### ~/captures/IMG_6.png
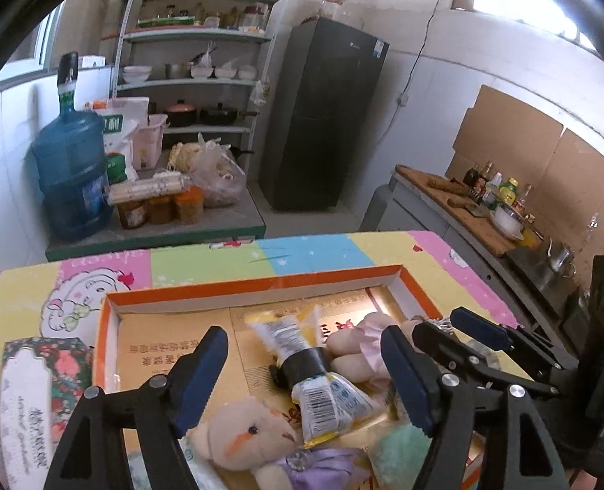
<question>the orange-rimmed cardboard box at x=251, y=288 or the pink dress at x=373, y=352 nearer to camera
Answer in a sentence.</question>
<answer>For the orange-rimmed cardboard box at x=251, y=288 versus the pink dress at x=373, y=352, closer to the camera is the pink dress.</answer>
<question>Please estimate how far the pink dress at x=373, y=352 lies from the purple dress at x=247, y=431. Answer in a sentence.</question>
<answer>A straight line from the pink dress at x=373, y=352 to the purple dress at x=247, y=431 would be 4.2 in long.</answer>
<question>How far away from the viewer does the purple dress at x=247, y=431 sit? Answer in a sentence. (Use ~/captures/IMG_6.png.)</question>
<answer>The purple dress at x=247, y=431 has a depth from the camera of 4.1 in.</answer>
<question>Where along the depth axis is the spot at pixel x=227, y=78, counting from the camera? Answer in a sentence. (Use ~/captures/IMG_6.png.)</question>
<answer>Looking through the camera, the spot at pixel x=227, y=78 is about 52.0 in away.</answer>
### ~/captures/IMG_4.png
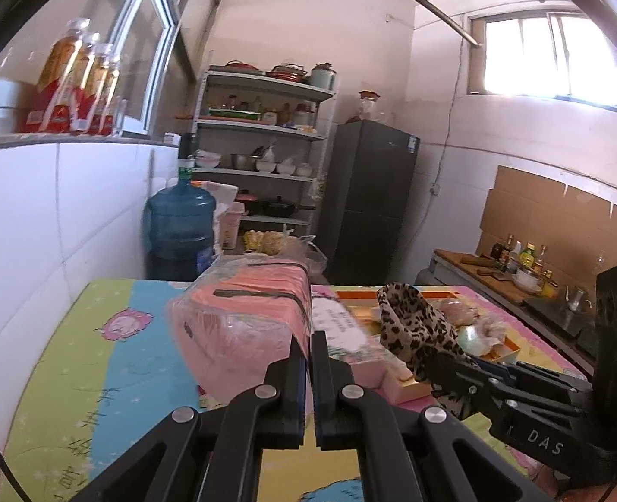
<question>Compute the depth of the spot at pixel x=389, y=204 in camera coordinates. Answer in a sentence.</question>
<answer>The distance from the camera to the spot at pixel x=389, y=204 is 80.7 in.</answer>
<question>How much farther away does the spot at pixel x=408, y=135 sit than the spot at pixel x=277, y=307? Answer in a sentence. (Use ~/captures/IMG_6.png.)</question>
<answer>Subtracting the depth of the spot at pixel x=277, y=307 from that of the spot at pixel x=408, y=135 gives 51.5 in.</answer>
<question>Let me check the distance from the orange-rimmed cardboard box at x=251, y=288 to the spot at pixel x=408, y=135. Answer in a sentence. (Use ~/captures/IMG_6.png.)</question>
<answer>Taking depth into account, the orange-rimmed cardboard box at x=251, y=288 and the spot at pixel x=408, y=135 are 68.3 in apart.</answer>
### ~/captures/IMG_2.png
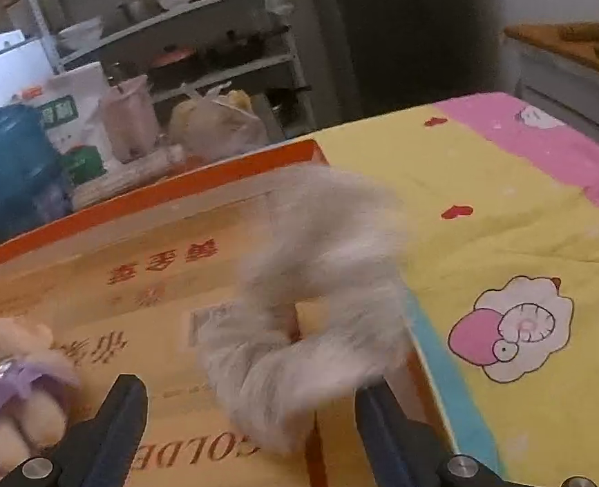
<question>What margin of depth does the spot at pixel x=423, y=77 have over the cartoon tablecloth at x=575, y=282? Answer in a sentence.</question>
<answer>From the camera, the spot at pixel x=423, y=77 is more distant than the cartoon tablecloth at x=575, y=282 by 59.9 in.</answer>
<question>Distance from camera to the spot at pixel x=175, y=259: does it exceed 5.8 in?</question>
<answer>yes</answer>
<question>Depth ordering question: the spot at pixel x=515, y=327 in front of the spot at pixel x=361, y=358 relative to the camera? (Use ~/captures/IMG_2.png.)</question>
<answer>no</answer>
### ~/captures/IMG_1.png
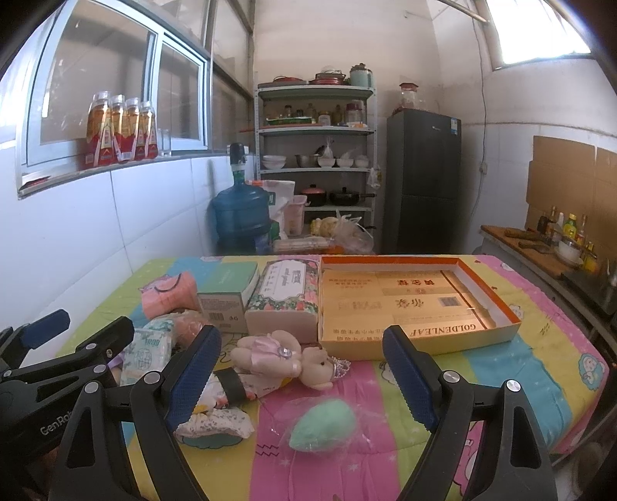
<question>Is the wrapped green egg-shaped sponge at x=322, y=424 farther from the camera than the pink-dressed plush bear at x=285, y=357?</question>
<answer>no</answer>
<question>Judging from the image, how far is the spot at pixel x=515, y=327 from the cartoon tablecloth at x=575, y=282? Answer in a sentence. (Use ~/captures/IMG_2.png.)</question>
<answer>Between the spot at pixel x=515, y=327 and the cartoon tablecloth at x=575, y=282, the distance is 1.7 in.</answer>
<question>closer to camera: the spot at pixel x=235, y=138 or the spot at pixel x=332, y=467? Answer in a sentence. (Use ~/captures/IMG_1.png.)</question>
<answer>Of the spot at pixel x=235, y=138 and the spot at pixel x=332, y=467, the one in front from the camera's view is the spot at pixel x=332, y=467.</answer>
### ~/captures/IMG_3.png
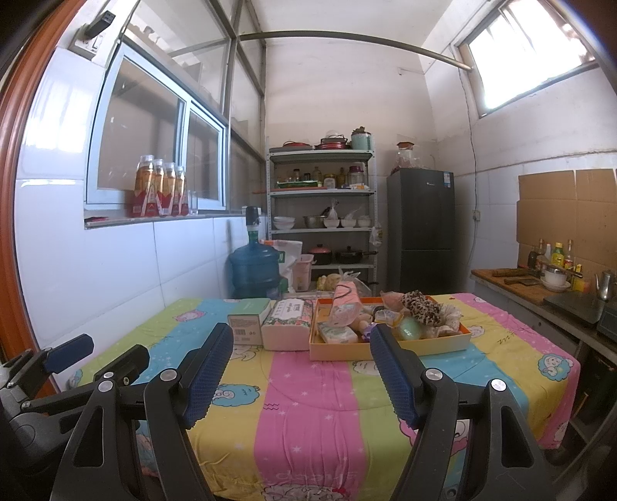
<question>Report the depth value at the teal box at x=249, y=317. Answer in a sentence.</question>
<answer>The teal box at x=249, y=317 appears at a camera distance of 16.5 in.</answer>
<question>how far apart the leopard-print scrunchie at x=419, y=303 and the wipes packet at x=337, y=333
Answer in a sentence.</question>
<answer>The estimated distance from the wipes packet at x=337, y=333 to the leopard-print scrunchie at x=419, y=303 is 6.4 in.</answer>
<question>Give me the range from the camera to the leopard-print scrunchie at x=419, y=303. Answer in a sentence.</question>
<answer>Relative to the camera, the leopard-print scrunchie at x=419, y=303 sits at a depth of 15.7 in.</answer>
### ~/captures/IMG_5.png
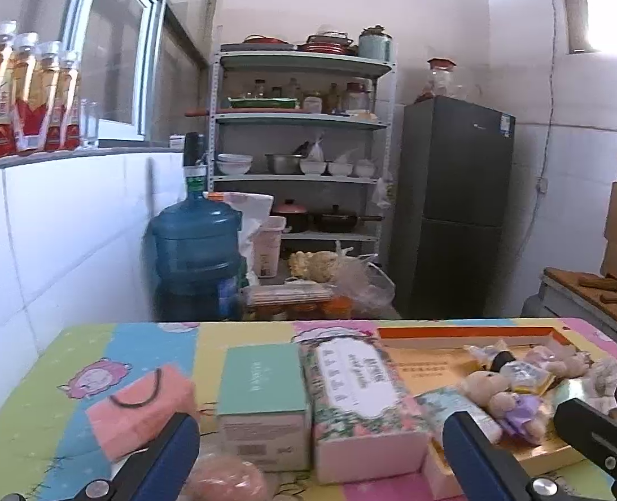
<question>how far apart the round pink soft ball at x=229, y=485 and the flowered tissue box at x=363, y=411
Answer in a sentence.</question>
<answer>The round pink soft ball at x=229, y=485 and the flowered tissue box at x=363, y=411 sit about 4.2 in from each other.</answer>
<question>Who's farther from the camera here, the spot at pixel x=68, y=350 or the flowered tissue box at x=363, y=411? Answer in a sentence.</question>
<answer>Measured from the camera, the farther of the spot at pixel x=68, y=350 and the flowered tissue box at x=363, y=411 is the spot at pixel x=68, y=350.</answer>
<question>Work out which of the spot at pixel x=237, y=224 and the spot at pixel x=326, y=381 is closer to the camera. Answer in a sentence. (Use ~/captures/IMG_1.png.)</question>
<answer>When the spot at pixel x=237, y=224 and the spot at pixel x=326, y=381 are compared by distance to the camera, the closer is the spot at pixel x=326, y=381.</answer>
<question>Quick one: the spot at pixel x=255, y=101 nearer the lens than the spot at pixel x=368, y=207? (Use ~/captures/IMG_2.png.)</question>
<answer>no</answer>
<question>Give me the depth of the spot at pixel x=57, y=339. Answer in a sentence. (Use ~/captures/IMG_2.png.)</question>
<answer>Seen from the camera, the spot at pixel x=57, y=339 lies at a depth of 8.6 in.</answer>
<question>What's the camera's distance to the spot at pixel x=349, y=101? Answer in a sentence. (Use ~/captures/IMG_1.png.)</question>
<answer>The spot at pixel x=349, y=101 appears at a camera distance of 72.9 in.</answer>
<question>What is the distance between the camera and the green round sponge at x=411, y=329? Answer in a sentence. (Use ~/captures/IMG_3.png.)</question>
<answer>The estimated depth of the green round sponge at x=411, y=329 from the camera is 15.2 in.</answer>
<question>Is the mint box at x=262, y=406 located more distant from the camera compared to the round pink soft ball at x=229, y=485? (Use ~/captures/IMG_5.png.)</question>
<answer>yes</answer>
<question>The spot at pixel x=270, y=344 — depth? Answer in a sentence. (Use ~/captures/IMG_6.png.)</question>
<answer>Along the camera's viewing axis, the spot at pixel x=270, y=344 is 6.5 in out.</answer>
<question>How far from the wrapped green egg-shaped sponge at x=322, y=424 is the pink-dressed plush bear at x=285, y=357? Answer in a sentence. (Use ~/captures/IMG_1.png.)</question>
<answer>Measured in 3D, the distance from the pink-dressed plush bear at x=285, y=357 to the wrapped green egg-shaped sponge at x=322, y=424 is 3.2 in.</answer>
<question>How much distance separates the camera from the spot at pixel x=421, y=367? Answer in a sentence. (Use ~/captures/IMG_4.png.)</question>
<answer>The spot at pixel x=421, y=367 appears at a camera distance of 5.7 in.</answer>
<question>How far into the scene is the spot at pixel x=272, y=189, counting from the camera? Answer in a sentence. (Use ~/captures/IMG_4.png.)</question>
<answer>The estimated depth of the spot at pixel x=272, y=189 from the camera is 87.0 in.</answer>
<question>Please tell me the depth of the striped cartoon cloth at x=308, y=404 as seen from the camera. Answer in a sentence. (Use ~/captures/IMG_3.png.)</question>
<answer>The striped cartoon cloth at x=308, y=404 is at a depth of 10.8 in.</answer>
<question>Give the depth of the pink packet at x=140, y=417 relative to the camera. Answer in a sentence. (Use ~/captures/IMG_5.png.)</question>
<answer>The camera sees the pink packet at x=140, y=417 at a depth of 8.5 in.</answer>
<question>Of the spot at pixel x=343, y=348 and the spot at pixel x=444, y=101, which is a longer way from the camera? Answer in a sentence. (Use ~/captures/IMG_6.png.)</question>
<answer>Of the spot at pixel x=343, y=348 and the spot at pixel x=444, y=101, the one with the larger depth is the spot at pixel x=444, y=101.</answer>
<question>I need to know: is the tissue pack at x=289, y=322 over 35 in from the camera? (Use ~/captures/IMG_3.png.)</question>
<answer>no</answer>
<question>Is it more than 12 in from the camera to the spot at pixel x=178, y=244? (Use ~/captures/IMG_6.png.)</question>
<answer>yes</answer>
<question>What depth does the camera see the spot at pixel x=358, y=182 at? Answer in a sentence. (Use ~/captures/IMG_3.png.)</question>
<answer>In camera coordinates, the spot at pixel x=358, y=182 has a depth of 89.2 in.</answer>
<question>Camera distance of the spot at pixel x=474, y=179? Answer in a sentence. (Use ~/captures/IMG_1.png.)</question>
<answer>From where the picture was taken, the spot at pixel x=474, y=179 is about 62.6 in away.</answer>
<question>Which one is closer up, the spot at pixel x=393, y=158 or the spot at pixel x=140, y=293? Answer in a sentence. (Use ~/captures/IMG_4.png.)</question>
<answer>Of the spot at pixel x=140, y=293 and the spot at pixel x=393, y=158, the one nearer the lens is the spot at pixel x=140, y=293.</answer>
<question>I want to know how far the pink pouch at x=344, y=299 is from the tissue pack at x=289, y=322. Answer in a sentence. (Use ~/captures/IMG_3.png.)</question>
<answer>The real-world distance between the pink pouch at x=344, y=299 and the tissue pack at x=289, y=322 is approximately 4.4 in.</answer>
